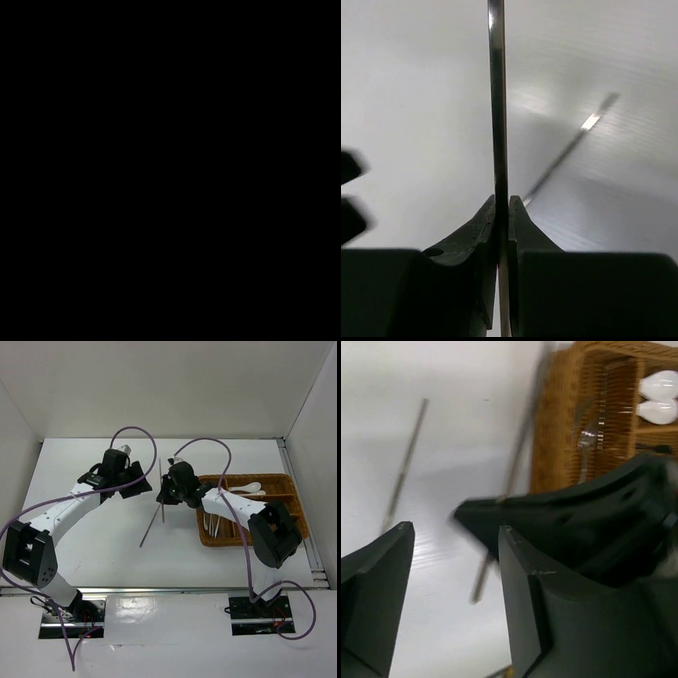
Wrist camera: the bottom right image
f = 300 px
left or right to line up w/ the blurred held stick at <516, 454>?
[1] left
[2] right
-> [2]
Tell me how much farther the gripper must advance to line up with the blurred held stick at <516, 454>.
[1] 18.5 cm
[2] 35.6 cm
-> [1]
